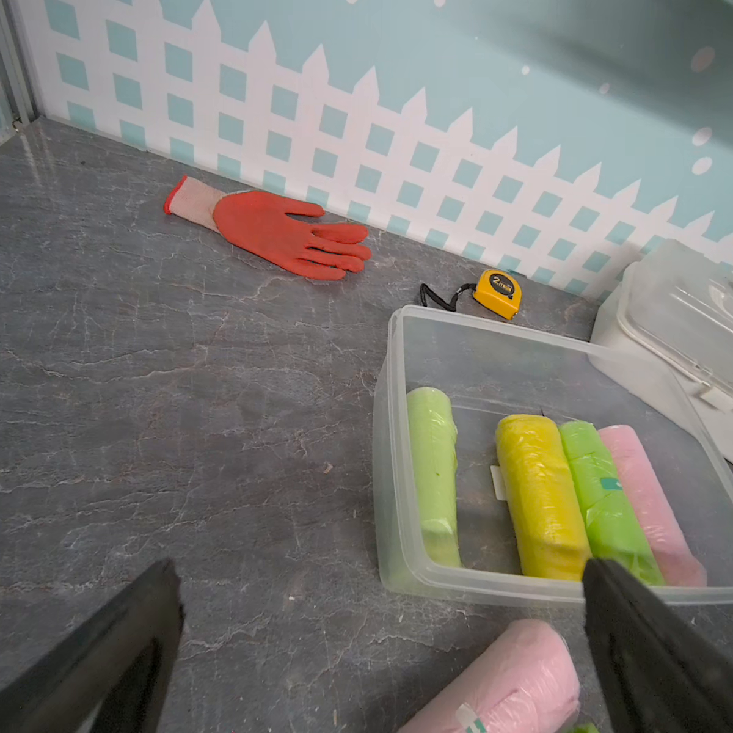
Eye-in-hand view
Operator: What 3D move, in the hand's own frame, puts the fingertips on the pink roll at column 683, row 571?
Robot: right: 24.4 centimetres, down: 20.3 centimetres, forward: 15.5 centimetres
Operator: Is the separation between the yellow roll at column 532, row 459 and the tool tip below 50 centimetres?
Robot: yes
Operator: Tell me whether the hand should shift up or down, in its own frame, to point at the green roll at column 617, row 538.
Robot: down
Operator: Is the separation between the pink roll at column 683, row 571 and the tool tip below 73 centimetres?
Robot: yes
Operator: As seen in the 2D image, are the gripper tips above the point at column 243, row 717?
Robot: yes
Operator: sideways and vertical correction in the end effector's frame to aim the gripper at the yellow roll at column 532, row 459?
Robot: right: 12.9 centimetres, down: 13.7 centimetres
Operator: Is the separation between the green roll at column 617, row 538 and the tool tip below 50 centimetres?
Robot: yes
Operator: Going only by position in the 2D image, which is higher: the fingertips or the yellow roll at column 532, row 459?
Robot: the yellow roll at column 532, row 459
